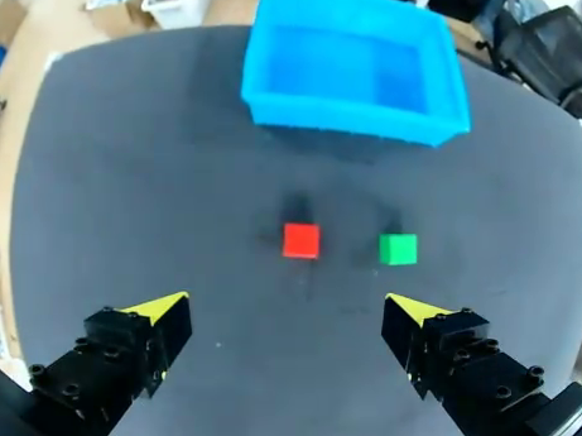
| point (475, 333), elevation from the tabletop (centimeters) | 21.8 |
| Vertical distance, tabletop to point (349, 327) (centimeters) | 0.0 |
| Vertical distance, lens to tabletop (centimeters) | 27.2 |
